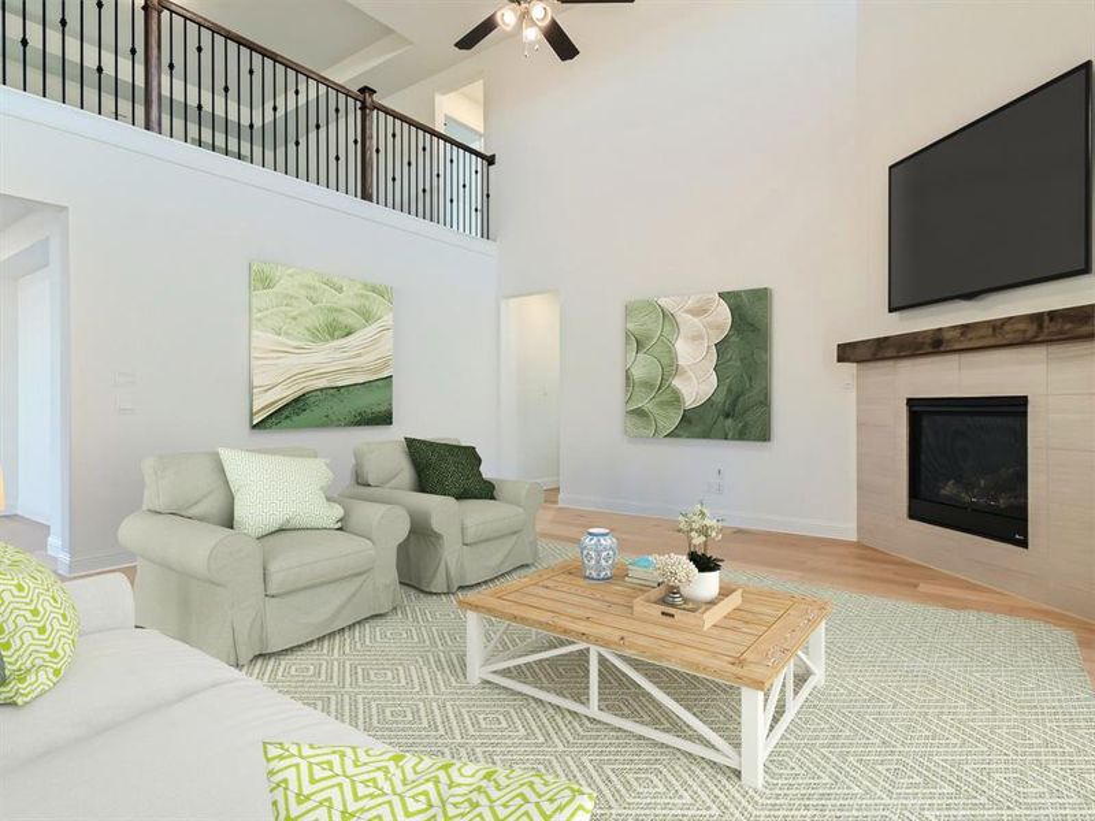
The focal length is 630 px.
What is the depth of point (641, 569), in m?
2.46
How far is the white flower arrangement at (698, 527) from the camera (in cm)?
235.7
